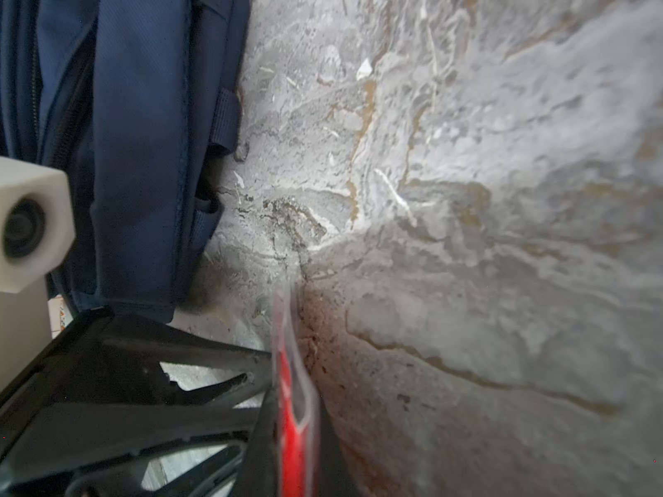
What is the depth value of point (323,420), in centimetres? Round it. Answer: 8 cm
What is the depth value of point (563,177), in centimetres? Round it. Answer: 7 cm
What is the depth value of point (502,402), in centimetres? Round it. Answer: 8 cm
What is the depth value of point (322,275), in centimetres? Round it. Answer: 11 cm
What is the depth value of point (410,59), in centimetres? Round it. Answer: 9 cm
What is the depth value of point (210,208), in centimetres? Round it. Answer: 16 cm
